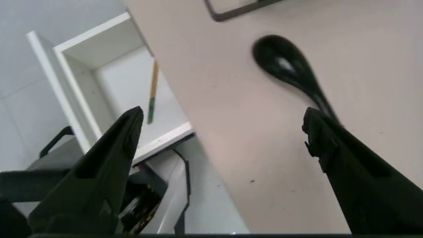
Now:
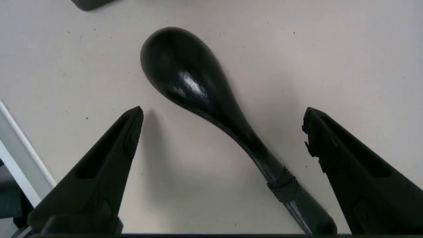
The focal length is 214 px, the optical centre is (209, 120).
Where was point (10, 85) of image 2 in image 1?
[170, 63]
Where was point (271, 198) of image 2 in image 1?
hidden
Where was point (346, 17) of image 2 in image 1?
[378, 38]
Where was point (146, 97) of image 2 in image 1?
[252, 77]
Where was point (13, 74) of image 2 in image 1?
[172, 56]
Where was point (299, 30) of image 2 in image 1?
[348, 44]
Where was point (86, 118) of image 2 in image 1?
[215, 87]
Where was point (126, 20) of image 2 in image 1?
[242, 30]
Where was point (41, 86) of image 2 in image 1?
[188, 65]
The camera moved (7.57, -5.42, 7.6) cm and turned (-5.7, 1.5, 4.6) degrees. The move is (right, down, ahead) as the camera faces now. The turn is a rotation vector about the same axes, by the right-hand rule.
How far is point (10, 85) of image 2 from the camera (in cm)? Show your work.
Same point in image 1: (170, 63)
Lens distortion: small
With the camera's turn undone = (170, 63) rotated by (5.7, -1.5, -4.6) degrees = (157, 43)
Shift in x = 157 − 10 = 147 px
Pixels from centre = 157 − 209 = -52 px
Depth = (focal length × move right − pixels from centre × move ahead) / shift = (214 × 7.57 − (-52) × 7.6) / 147 = (1619.98 − (-395.2)) / 147 = 2015.18 / 147 = 13.7 cm
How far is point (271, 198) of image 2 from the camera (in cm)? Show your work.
Same point in image 1: hidden, so can't triangulate
Depth by eye ≈ 14.3 cm
